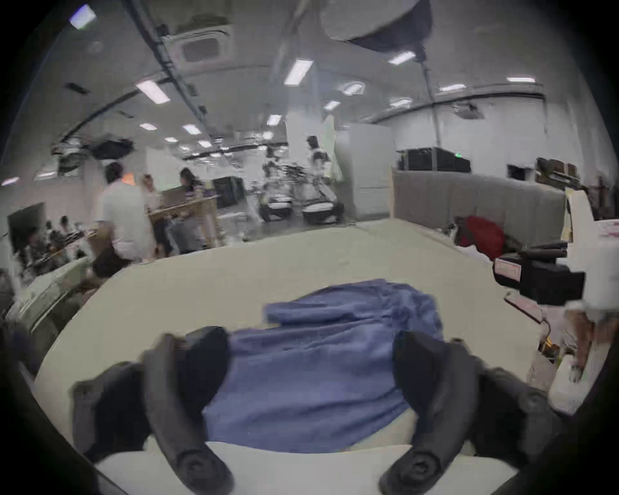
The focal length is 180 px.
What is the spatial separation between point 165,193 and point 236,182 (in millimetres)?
5576

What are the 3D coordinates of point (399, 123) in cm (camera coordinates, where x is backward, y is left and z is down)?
(-593.6, -374.8, -522.9)

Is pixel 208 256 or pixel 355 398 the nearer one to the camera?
pixel 355 398

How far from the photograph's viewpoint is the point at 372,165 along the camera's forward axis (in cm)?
298.4

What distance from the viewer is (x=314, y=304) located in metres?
0.45

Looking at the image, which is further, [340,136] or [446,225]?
[340,136]

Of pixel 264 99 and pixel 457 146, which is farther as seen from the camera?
pixel 264 99

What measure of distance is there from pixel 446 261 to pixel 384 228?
49.8cm

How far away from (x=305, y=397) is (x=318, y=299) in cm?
25.6

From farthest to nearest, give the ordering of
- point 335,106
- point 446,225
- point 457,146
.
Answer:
point 335,106
point 457,146
point 446,225

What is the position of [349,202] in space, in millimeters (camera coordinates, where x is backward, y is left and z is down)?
(-3381, -755, -869)

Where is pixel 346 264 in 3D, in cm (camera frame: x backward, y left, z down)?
(-67.9, -13.7, 6.0)

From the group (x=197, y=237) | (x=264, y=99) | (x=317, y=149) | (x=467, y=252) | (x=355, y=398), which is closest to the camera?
(x=355, y=398)

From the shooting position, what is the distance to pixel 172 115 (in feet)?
13.74

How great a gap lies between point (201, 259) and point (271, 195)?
10.027 ft

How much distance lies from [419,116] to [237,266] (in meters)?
7.85

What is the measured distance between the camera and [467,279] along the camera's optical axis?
0.47 m

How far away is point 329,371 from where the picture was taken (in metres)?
0.28

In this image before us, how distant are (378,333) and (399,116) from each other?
8662 mm

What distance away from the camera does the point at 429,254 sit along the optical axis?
26.54 inches

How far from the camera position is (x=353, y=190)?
3119 millimetres

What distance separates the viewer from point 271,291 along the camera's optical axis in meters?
0.55

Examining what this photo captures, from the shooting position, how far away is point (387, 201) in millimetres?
3257
